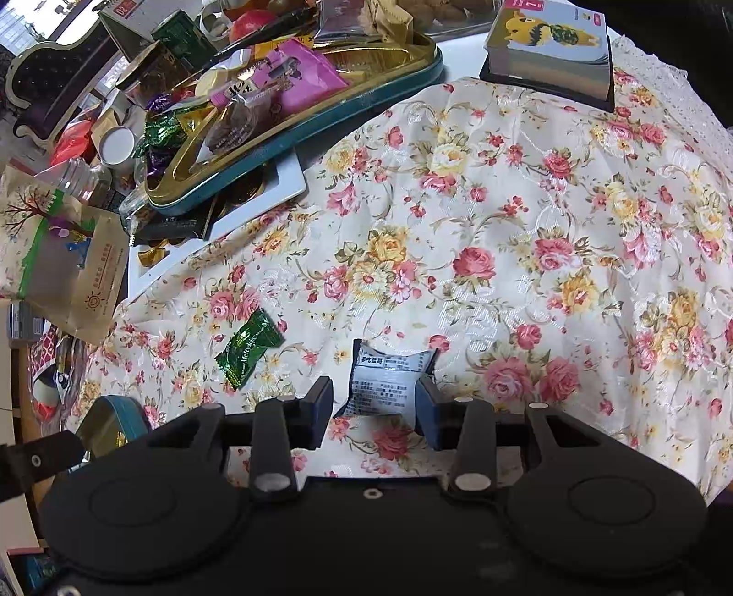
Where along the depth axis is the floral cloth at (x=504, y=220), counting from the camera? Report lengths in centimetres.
~21.3 centimetres.
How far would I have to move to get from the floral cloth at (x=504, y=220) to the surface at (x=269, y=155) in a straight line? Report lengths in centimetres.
~18.8 centimetres.
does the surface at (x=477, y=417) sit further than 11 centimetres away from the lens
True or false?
False.
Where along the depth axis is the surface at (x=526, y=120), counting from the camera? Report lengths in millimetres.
~219 millimetres.
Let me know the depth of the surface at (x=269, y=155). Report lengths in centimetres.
~25.1 centimetres.
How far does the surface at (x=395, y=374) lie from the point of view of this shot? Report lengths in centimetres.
~20.3 centimetres.
